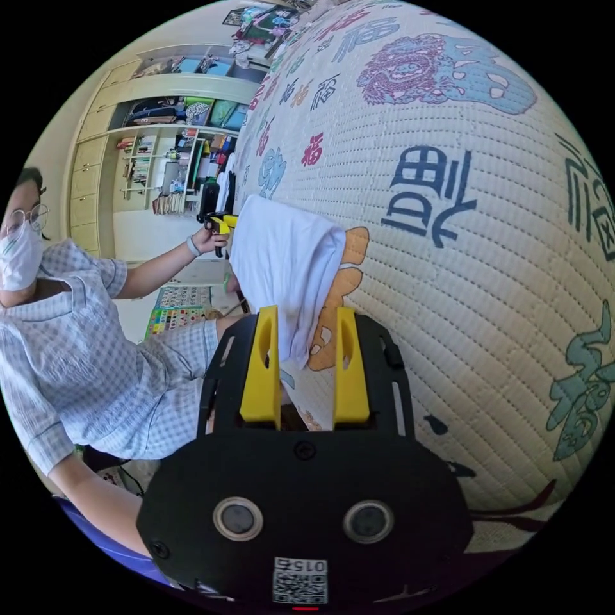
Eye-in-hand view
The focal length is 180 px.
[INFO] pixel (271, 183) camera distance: 235 millimetres
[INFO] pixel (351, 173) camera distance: 112 millimetres
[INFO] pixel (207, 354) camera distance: 430 millimetres
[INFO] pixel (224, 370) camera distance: 75 millimetres
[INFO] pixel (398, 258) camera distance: 95 millimetres
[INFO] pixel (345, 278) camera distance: 132 millimetres
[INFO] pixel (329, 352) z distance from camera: 154 millimetres
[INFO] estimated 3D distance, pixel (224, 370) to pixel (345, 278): 102 millimetres
